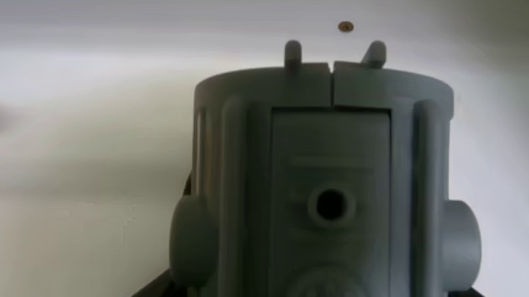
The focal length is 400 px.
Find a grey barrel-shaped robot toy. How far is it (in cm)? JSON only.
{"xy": [326, 242], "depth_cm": 6.3}
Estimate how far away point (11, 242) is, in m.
0.146
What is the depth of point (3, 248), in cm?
14.5
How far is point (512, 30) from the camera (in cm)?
19.6
